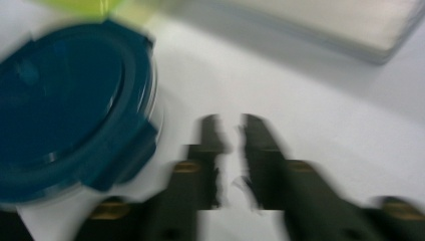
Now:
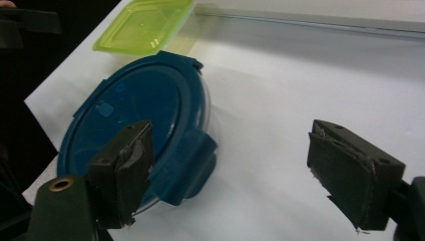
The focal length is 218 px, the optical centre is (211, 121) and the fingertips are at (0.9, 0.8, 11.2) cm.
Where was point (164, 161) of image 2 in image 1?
[95, 143]
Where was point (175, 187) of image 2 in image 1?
[105, 172]
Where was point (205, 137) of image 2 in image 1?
[145, 123]
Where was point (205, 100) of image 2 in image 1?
[152, 81]
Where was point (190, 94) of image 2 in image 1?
[136, 73]
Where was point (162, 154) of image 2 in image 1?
[94, 135]
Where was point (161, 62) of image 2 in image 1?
[106, 34]
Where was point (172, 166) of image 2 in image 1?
[103, 151]
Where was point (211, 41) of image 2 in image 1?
[172, 18]
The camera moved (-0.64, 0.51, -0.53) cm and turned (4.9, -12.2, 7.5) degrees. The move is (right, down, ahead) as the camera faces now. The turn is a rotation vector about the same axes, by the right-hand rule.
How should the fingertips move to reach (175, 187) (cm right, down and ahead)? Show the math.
Match in image 1: (105, 172)
Lens distortion: small, but there's too little parallax to triangulate reliably
Depth by eye ≈ 13.4 cm
Right of the camera = (x - centre x) × depth / focal length = (175 - 211) × 13.4 / 218 = -2.2 cm
Down from the camera = (y - centre y) × depth / focal length = (187 - 121) × 13.4 / 218 = 4.1 cm
From the fingertips = (right, down, depth) - fingertips = (-2.2, 4.1, 13.4) - (0.9, 0.8, 11.2) = (-3.1, 3.3, 2.2) cm
Between the fingers? no
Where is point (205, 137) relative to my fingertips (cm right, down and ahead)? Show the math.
Match in image 1: (145, 123)
Lens distortion: small
Without the rotation = (145, 123) rotated by (-4.9, 12.2, -7.5) degrees = (195, 147)
Parallax in x = 195 - 205 = -10 px
Pixels from centre = 195 - 211 = -16 px
Depth = (focal length × move right - pixels from centre × move ahead) / parallax = (218 × (-0.64) - (-16) × (-0.53)) / (-10) = (-139.52 - 8.48) / (-10) = -148 / (-10) = 14.8 cm
Right of the camera = (x - centre x) × depth / focal length = (205 - 211) × 14.8 / 218 = -0.4 cm
Down from the camera = (y - centre y) × depth / focal length = (137 - 121) × 14.8 / 218 = 1.1 cm
From the fingertips = (right, down, depth) - fingertips = (-0.4, 1.1, 14.8) - (0.9, 0.8, 11.2) = (-1.3, 0.3, 3.6) cm
Between the fingers? no
